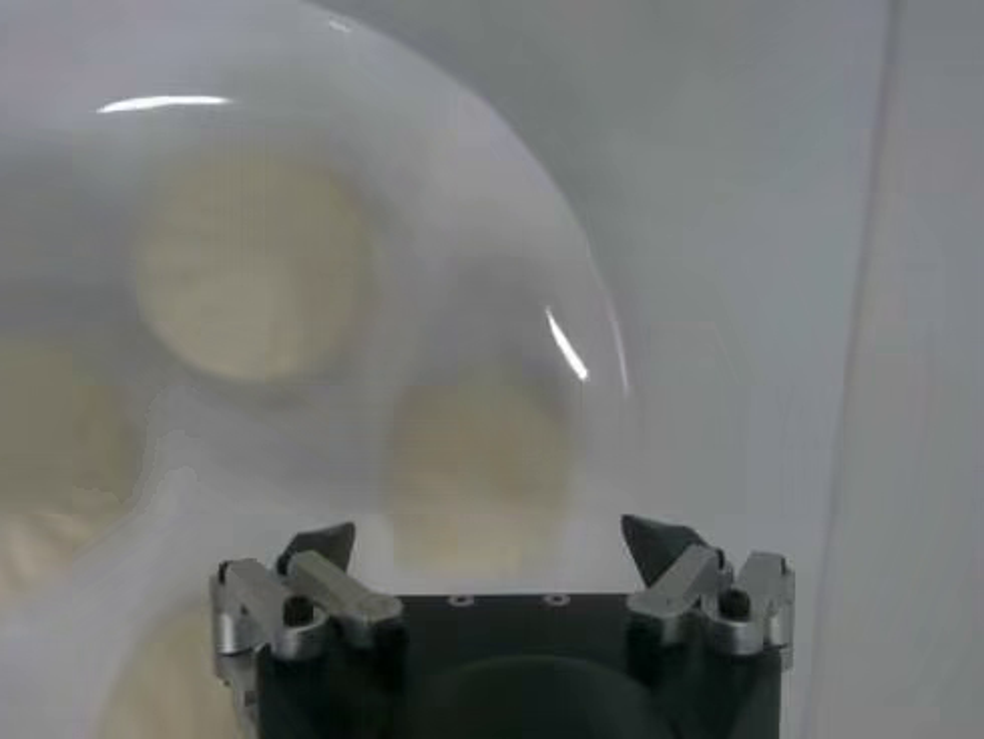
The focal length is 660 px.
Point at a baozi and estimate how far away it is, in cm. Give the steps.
Location: (248, 262)
Opposite edges: (135, 269), (370, 269)
Span in pixels = 370 - 135 = 235 px
Actual span ≈ 8.2 cm
Depth = focal length × actual span / span in pixels = 660 × 8.2 / 235 = 23.0 cm
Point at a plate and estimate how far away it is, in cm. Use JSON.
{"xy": [587, 342], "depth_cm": 28.2}
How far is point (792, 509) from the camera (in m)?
0.369
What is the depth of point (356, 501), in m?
0.258
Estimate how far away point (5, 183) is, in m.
0.202
